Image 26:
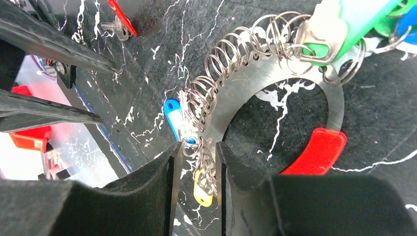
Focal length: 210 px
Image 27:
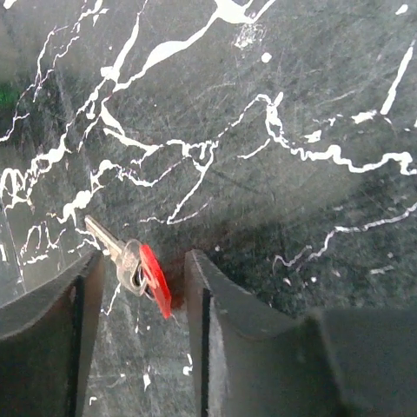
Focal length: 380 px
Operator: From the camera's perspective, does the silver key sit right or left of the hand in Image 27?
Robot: left
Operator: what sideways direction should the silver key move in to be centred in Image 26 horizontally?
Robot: left
